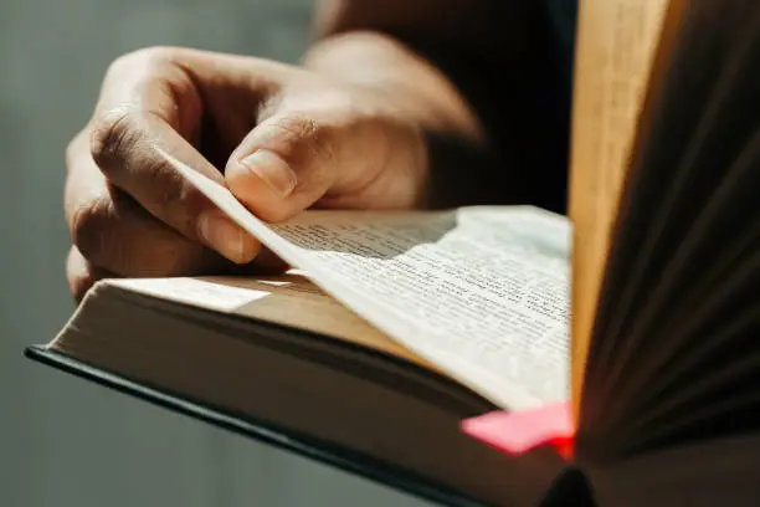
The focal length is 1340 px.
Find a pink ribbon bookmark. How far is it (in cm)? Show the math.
Position in the image: (525, 429)
Endpoints: (462, 429), (574, 429)
Span in the image = 574 - 462 = 112 px
Real span ~ 2.8 cm
Depth = focal length * real span / span in the image = 1340 * 2.8 / 112 = 33.5 cm
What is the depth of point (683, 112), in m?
0.333
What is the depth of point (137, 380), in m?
0.393
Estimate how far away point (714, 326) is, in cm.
35.3
